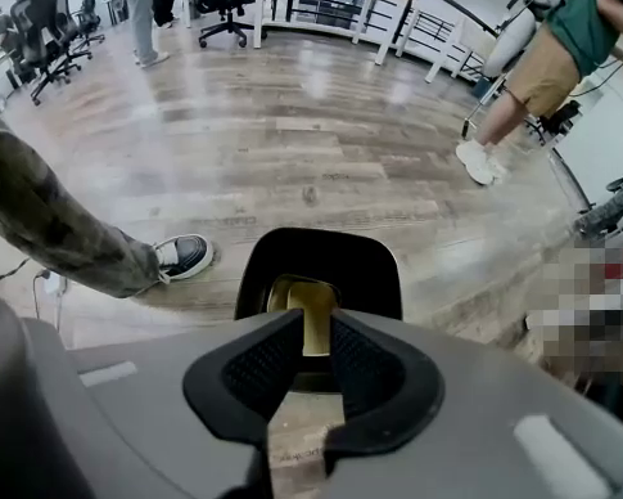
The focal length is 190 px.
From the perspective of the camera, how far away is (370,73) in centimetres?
115.0

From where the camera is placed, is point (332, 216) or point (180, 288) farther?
point (332, 216)

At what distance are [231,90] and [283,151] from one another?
565mm

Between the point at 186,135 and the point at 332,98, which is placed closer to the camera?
the point at 186,135

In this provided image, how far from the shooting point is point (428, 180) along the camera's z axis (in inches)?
30.87

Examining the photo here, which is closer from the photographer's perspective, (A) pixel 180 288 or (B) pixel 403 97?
(A) pixel 180 288

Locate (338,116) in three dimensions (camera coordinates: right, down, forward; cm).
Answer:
(13.9, -67.3, 83.4)

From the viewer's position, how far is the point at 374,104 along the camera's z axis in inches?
37.30

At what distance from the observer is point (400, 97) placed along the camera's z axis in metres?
1.07

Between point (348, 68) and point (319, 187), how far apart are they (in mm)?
1305

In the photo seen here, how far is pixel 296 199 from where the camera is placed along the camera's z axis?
627 mm

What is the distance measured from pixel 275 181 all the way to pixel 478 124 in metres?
2.10

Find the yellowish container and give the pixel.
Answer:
(311,305)

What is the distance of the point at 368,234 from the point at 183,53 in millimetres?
1966

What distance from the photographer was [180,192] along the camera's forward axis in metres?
0.56

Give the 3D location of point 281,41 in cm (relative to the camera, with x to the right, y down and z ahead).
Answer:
(-29.3, -190.3, 116.8)

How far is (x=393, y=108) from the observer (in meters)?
0.98

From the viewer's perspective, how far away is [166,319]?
17.42 inches
